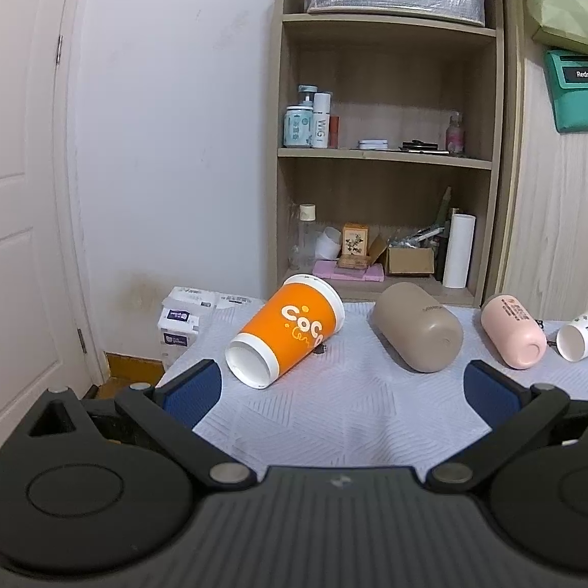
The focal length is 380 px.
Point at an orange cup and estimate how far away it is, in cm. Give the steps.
Position in the image: (286, 335)
Edge pixels: (263, 306), (305, 358)
Span in the image = √((305 - 263)² + (358 - 306)²) = 67 px
Physical span ≈ 7.2 cm
Distance = focal length · physical span / span in the image = 380 · 7.2 / 67 = 40.8 cm
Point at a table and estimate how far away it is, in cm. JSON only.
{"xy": [349, 419], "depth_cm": 34.0}
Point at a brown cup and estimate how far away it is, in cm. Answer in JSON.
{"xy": [418, 332], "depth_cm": 39.2}
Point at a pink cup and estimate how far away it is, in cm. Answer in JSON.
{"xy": [515, 331], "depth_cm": 41.5}
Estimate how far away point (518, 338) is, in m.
0.408
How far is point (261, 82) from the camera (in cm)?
103.7
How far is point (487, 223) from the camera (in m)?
0.797
